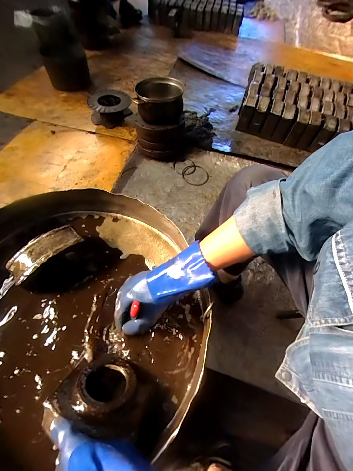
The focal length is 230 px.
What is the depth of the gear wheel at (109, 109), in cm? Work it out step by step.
Endpoints: (87, 102), (131, 102)
Real size ~ 26.5 cm
Size in the image = 131 - 87 = 44 px
Distance from the camera = focal length * real size / size in the image = 230 * 26.5 / 44 = 138.5 cm
